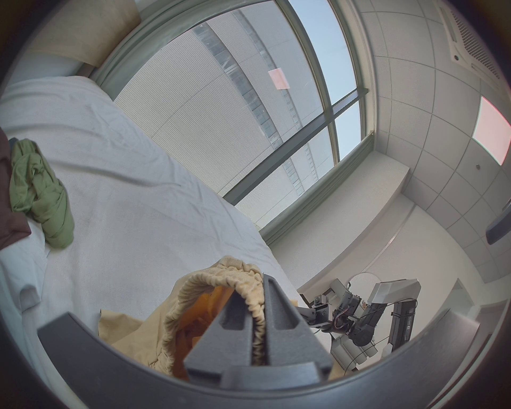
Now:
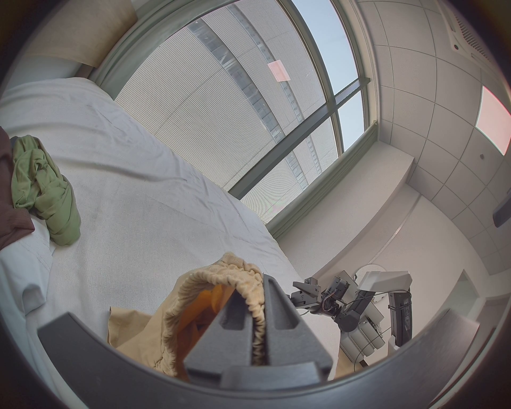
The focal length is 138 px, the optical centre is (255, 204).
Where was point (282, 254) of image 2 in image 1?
[274, 261]
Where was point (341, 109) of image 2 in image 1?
[338, 119]
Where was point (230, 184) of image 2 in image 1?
[226, 189]
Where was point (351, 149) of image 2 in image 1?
[347, 158]
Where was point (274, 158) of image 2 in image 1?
[270, 166]
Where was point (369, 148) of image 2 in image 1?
[365, 158]
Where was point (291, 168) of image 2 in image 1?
[288, 175]
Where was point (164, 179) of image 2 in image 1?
[158, 184]
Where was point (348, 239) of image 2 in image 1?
[342, 247]
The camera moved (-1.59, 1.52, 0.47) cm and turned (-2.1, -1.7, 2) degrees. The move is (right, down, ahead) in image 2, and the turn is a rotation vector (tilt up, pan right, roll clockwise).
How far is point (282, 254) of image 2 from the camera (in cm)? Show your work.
Same point in image 1: (274, 261)
Lens distortion: small
Without the rotation = (274, 261) rotated by (2.1, 1.7, -2) degrees = (280, 255)
Disparity in x = 280 - 282 = -2 px, too small to triangulate
Depth by eye ≈ 113.9 cm
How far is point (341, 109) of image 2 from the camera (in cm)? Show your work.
Same point in image 1: (338, 119)
Lens distortion: too large to triangulate
Depth by eye ≈ 144.6 cm
